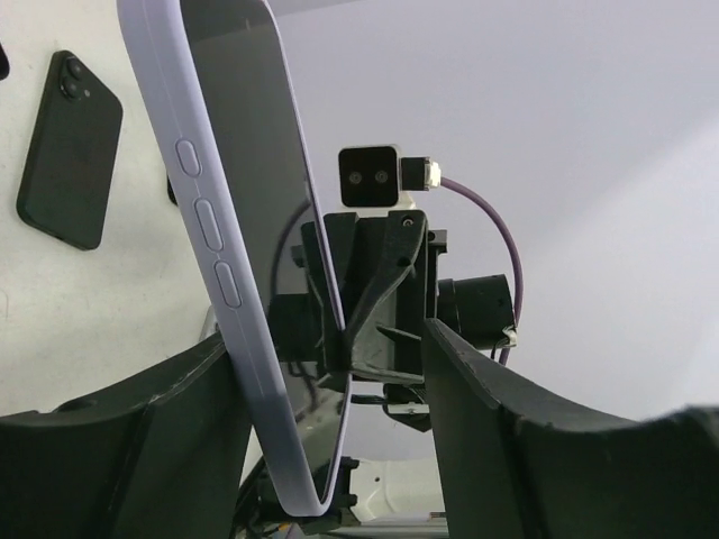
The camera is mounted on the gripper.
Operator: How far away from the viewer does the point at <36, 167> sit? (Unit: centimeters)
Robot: 30.3 cm
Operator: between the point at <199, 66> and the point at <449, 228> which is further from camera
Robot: The point at <449, 228>
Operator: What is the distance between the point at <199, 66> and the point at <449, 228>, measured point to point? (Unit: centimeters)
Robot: 77.2 cm
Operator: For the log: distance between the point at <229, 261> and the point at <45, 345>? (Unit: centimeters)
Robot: 28.1 cm
